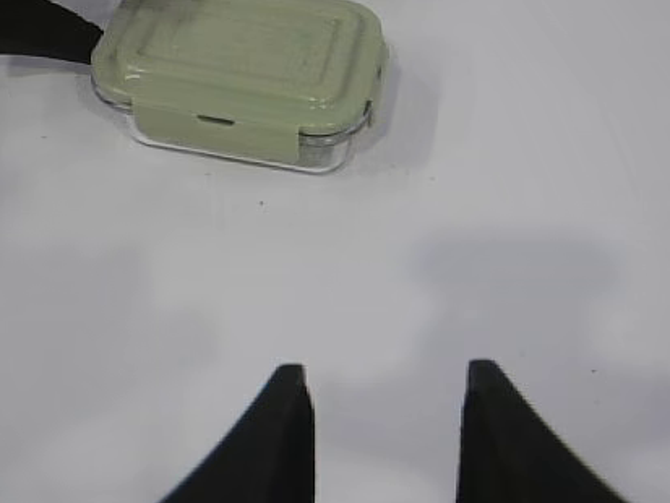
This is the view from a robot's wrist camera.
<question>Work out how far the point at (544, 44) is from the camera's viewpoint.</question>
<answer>It's about 518 mm away.</answer>
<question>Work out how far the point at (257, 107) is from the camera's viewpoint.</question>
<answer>It's about 412 mm away.</answer>
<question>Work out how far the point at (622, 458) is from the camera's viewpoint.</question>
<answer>It's about 353 mm away.</answer>
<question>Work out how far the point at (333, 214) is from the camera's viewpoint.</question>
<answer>It's about 434 mm away.</answer>
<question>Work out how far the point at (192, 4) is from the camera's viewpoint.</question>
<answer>It's about 451 mm away.</answer>
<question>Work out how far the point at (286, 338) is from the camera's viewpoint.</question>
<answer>It's about 389 mm away.</answer>
